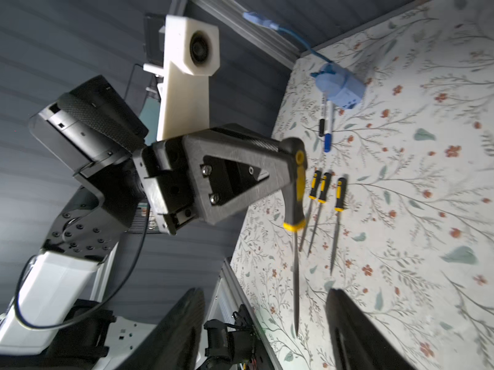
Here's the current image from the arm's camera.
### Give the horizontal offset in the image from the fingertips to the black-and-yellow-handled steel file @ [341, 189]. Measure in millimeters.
Right: 140 millimeters.

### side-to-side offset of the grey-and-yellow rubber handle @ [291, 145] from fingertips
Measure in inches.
Right: 0.6 inches.

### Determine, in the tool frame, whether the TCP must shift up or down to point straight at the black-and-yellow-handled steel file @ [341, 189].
Down.

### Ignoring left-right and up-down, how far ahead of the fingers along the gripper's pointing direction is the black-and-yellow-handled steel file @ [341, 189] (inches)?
11.5 inches.

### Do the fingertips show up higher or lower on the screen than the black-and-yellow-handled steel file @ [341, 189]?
Lower.

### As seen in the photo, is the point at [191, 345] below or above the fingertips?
Below.

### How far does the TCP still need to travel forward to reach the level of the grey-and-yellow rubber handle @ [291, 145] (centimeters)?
7.7 centimeters.

